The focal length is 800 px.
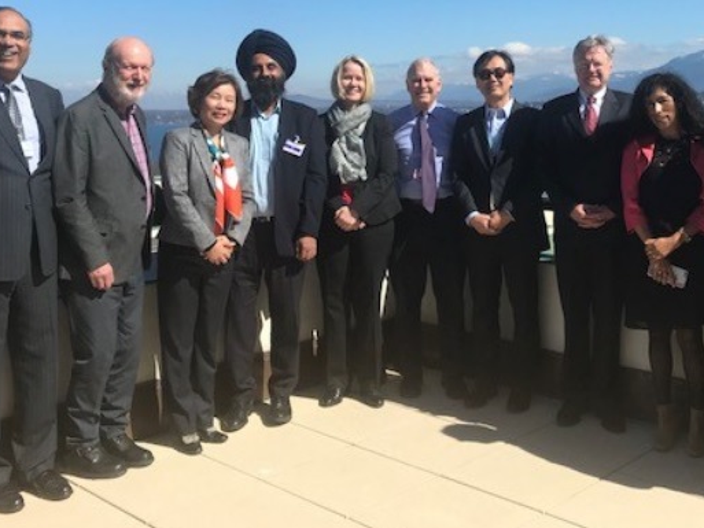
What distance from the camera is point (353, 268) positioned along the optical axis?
423cm

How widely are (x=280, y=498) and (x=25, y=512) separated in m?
0.97

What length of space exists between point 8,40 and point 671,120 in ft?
8.66

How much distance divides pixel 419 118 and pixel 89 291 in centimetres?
186

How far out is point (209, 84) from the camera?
3643mm

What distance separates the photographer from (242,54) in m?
3.92

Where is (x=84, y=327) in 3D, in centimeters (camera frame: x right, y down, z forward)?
(-108, 26, 337)

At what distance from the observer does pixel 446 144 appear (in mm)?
4141

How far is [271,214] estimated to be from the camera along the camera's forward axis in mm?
3902

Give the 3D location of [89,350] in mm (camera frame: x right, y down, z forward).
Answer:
(-1067, 354, 3388)

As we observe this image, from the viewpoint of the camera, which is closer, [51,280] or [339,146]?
[51,280]

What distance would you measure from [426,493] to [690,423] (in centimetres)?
129

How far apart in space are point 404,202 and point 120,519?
205 centimetres

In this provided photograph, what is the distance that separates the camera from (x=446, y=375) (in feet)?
14.5

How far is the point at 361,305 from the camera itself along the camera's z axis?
14.1 feet

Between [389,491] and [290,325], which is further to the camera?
[290,325]

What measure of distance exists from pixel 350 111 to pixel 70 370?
180cm

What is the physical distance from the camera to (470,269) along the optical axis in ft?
13.7

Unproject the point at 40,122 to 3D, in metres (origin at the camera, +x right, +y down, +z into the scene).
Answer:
(-1.21, -0.55, 3.25)

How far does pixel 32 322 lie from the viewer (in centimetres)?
324

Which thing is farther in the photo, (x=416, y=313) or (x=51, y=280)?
(x=416, y=313)
